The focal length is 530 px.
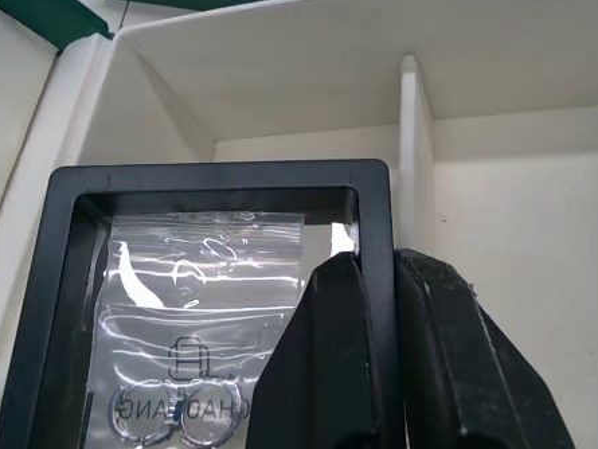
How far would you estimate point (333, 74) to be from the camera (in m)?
0.151

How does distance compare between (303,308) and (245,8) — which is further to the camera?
(245,8)

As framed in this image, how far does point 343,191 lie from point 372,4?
5.7cm

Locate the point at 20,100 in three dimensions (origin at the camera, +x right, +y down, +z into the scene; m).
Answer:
(-0.079, -0.035, 0.152)

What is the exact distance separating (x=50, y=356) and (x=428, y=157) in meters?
0.104

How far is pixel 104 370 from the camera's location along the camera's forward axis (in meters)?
0.100

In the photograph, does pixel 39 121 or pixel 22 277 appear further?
pixel 39 121

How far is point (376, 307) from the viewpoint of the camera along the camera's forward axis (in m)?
0.088

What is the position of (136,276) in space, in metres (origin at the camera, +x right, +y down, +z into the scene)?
(-0.032, 0.010, 0.106)

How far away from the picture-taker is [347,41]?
0.139 metres

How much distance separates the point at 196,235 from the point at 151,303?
0.016 meters

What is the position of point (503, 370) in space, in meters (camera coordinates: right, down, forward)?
(0.025, 0.018, 0.063)

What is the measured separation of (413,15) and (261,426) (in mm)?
106

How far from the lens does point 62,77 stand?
158 mm

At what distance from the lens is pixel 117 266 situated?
10.7 cm

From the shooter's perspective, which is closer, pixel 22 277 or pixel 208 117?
pixel 22 277

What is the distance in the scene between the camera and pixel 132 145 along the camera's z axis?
0.154 m

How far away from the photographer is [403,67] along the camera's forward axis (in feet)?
0.450

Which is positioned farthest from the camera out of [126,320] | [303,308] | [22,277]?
[22,277]

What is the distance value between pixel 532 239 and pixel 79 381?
11.4 cm

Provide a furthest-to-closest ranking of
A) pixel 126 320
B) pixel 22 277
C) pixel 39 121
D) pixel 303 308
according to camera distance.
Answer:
pixel 39 121 > pixel 22 277 > pixel 126 320 > pixel 303 308

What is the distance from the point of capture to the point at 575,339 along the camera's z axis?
0.126 meters
